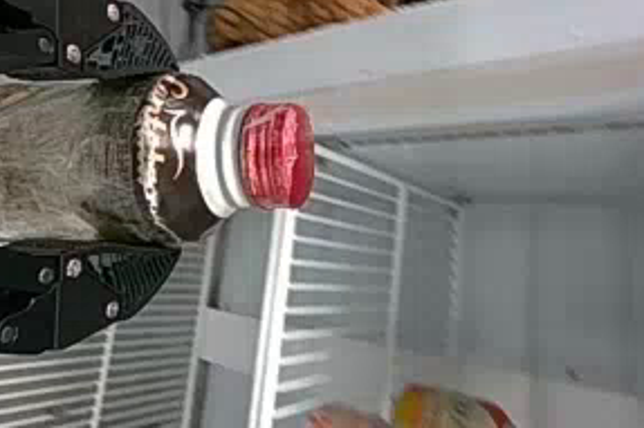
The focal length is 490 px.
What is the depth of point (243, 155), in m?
0.134
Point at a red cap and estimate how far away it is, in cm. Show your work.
Pixel: (279, 131)
Edge pixels: (277, 104), (277, 207)
Span in pixels = 207 - 104 = 103 px
Real span ≈ 2.9 cm
Distance from the camera = focal length × real span / span in pixels = 490 × 2.9 / 103 = 13.8 cm
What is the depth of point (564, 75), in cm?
22.2
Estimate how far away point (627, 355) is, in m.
0.493
